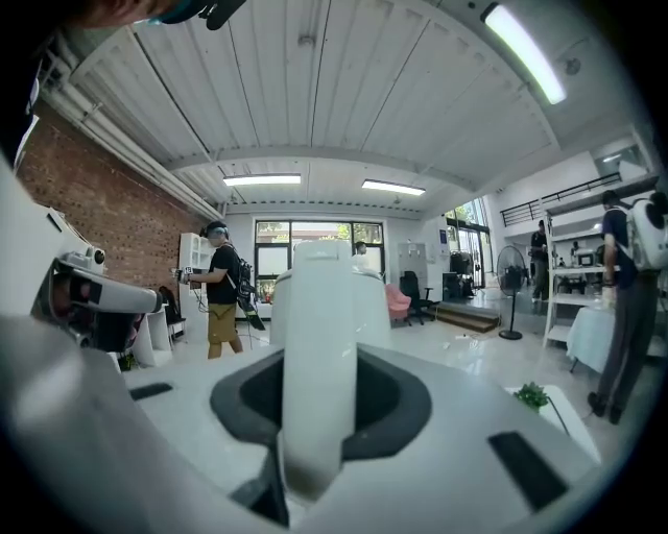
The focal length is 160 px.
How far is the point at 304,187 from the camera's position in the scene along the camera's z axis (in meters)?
2.995

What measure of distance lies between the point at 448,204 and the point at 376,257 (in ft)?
7.398

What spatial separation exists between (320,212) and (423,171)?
2.410m

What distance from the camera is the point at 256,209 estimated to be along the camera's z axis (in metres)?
3.597

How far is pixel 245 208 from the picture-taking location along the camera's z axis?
11.689 ft

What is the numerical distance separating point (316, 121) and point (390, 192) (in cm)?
227.0

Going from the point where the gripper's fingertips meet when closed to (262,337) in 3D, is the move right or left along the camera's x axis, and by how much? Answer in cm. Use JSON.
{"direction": "left", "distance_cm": 110.9}

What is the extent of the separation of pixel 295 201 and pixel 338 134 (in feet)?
7.130

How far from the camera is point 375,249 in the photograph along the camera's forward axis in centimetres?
423.3

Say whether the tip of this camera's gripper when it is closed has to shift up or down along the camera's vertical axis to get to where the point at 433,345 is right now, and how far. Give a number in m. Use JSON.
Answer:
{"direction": "down", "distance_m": 1.076}

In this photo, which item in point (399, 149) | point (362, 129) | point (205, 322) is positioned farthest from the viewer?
point (205, 322)

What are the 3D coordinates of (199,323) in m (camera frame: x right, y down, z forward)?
(-2.173, 0.984, 2.217)

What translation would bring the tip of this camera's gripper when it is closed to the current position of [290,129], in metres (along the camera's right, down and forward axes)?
(-0.424, -1.756, 1.458)

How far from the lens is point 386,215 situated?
3.960 meters

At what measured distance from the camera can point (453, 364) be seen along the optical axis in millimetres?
1325

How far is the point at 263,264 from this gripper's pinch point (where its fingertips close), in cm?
415.5

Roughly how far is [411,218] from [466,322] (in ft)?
9.876

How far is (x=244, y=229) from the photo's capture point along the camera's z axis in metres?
3.687

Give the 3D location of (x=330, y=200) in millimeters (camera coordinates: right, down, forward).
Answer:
(113, -1598, 3620)

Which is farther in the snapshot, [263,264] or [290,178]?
[263,264]

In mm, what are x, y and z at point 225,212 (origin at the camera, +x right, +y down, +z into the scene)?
(-2510, -1387, 3479)

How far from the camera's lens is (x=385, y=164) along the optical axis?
2.022 meters

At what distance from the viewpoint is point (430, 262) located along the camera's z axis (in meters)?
3.792

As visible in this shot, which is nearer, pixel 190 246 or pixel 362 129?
pixel 362 129

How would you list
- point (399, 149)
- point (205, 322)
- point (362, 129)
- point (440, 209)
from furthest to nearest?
point (440, 209), point (205, 322), point (399, 149), point (362, 129)

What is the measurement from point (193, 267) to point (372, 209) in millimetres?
4269

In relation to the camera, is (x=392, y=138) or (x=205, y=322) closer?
(x=392, y=138)
